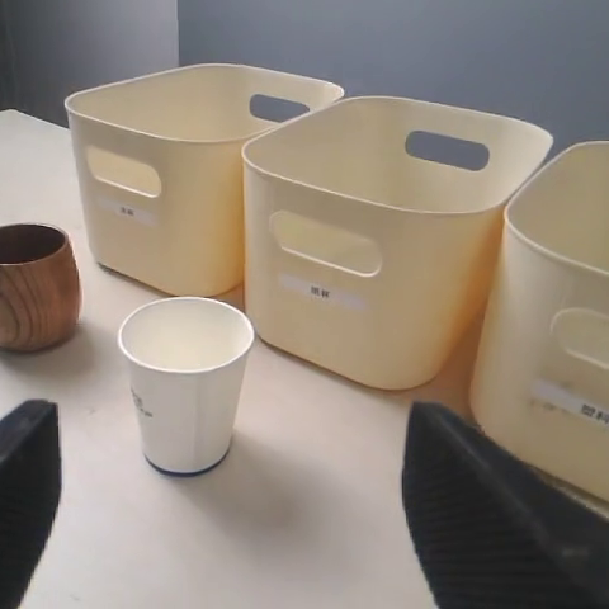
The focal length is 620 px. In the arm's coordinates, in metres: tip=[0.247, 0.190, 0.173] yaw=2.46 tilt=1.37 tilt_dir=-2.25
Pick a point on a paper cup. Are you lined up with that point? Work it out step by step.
Paper cup: at (183, 345)
Going straight down, the gripper lands: below the picture
Error right in the picture ≈ -0.030 m
Error up in the picture ≈ 0.218 m
Picture right, in the arm's axes = (cos(yaw), sin(yaw)) = (cos(2.46), sin(2.46)) = (-0.777, 0.630)
Picture up, in the arm's axes = (-sin(yaw), cos(yaw)) = (-0.630, -0.777)
Move = error right × picture right + error up × picture up = -0.030 × (-0.777, 0.630) + 0.218 × (-0.630, -0.777) = (-0.114, -0.188) m
New position = tip + move = (0.247, 0.190) + (-0.114, -0.188) = (0.133, 0.002) m
Length of the move = √((-0.114)² + (-0.188)²) = 0.220 m
Lined up (within 0.02 m)? 0.220 ≥ 0.02, so no
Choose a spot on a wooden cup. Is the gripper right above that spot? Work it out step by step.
Wooden cup: at (26, 282)
Going straight down, the gripper lands: below the picture
Error right in the picture ≈ -0.137 m
Error up in the picture ≈ 0.267 m
Picture right, in the arm's axes = (cos(yaw), sin(yaw)) = (cos(2.46), sin(2.46)) = (-0.777, 0.630)
Picture up, in the arm's axes = (-sin(yaw), cos(yaw)) = (-0.630, -0.777)
Move = error right × picture right + error up × picture up = -0.137 × (-0.777, 0.630) + 0.267 × (-0.630, -0.777) = (-0.062, -0.294) m
New position = tip + move = (0.247, 0.190) + (-0.062, -0.294) = (0.185, -0.104) m
Length of the move = √((-0.062)² + (-0.294)²) = 0.300 m
Lined up (within 0.02 m)? 0.300 ≥ 0.02, so no
